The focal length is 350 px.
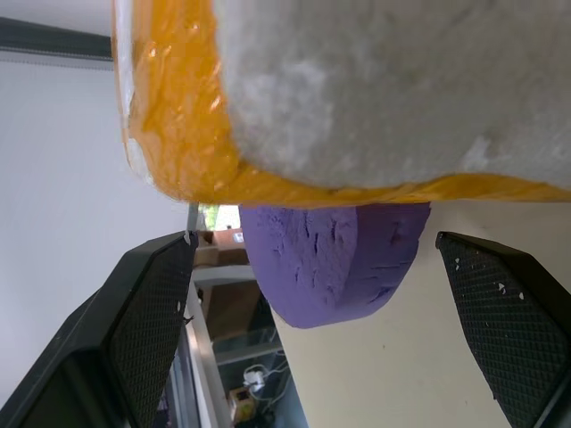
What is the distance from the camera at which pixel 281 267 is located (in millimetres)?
138

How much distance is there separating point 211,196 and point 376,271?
52 millimetres

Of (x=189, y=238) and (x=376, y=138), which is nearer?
(x=376, y=138)

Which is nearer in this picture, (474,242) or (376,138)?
(376,138)

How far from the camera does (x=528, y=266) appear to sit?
7.2cm

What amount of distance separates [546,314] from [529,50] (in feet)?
0.146

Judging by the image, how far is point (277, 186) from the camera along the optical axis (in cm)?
6.3

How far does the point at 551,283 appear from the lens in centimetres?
6.8

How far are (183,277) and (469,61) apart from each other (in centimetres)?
7.6

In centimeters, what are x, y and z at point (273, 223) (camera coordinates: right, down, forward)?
(-0.4, 0.3, 14.0)

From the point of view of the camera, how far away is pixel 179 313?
8.5 cm

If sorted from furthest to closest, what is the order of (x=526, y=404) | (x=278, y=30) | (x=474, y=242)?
(x=474, y=242) → (x=526, y=404) → (x=278, y=30)

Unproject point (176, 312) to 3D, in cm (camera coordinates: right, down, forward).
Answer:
(-2.5, 2.3, 8.2)

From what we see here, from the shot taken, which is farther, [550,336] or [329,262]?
[329,262]

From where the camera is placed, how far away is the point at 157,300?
0.239 ft

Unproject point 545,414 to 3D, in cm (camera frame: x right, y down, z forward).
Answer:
(4.7, 3.6, 6.3)

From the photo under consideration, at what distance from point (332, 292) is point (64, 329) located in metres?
0.068

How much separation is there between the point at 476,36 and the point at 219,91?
3.7 cm

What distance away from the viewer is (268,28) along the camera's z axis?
4.5cm

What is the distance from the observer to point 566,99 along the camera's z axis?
2.02 inches

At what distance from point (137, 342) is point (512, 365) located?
73 millimetres

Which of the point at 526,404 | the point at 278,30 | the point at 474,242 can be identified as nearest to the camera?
the point at 278,30

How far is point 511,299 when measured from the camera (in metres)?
0.070
